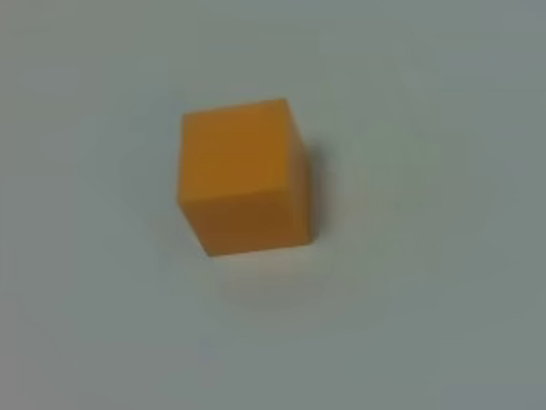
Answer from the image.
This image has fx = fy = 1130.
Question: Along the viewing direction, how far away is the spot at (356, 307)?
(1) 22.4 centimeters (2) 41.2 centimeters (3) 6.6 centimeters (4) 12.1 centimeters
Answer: (2) 41.2 centimeters

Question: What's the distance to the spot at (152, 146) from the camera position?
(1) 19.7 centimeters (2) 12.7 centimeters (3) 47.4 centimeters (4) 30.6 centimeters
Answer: (3) 47.4 centimeters

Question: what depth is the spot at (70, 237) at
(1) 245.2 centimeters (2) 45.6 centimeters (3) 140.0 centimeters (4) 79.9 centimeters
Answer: (2) 45.6 centimeters

